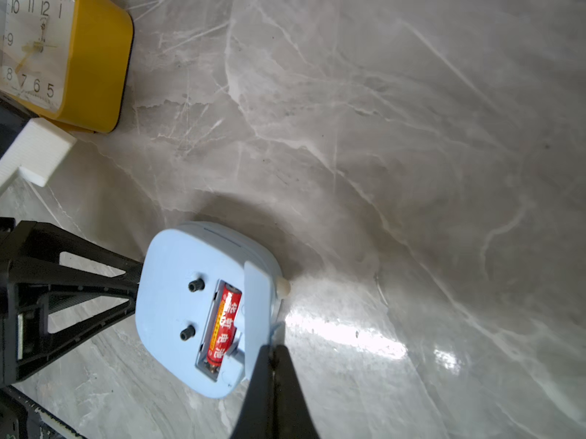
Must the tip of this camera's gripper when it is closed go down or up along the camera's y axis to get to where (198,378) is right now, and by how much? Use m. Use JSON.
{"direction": "down", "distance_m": 0.040}

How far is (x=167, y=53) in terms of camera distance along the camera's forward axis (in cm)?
18.7

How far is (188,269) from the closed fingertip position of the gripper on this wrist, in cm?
7.7

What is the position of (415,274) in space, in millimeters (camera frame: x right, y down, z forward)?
(67, 29, 144)

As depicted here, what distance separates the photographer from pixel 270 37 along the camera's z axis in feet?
0.53

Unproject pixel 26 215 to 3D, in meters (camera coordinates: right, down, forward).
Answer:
(-0.321, -0.004, 0.268)

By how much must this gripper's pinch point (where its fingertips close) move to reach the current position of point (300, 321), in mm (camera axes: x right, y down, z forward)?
(12, 13, 72)

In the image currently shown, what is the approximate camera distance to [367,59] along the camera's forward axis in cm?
14.4

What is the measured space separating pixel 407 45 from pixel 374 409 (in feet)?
0.64

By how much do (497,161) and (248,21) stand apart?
0.17 m

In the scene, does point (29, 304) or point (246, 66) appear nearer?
point (29, 304)

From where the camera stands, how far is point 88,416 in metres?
0.25

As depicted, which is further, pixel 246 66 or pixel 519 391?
pixel 246 66

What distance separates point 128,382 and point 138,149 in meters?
0.21

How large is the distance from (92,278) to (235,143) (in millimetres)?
126

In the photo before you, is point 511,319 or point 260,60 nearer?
point 511,319

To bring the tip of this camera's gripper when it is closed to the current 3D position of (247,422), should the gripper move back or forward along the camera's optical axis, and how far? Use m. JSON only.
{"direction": "back", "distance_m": 0.035}

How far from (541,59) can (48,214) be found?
1.357 feet

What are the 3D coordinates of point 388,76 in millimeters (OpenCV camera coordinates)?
(52, -74, 142)

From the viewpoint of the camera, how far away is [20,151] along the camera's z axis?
116 mm

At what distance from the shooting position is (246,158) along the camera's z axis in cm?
17.2

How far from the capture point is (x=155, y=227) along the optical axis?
0.20 m

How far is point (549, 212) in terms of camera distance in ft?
0.41

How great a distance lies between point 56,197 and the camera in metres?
0.25

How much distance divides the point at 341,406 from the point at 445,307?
0.09 m
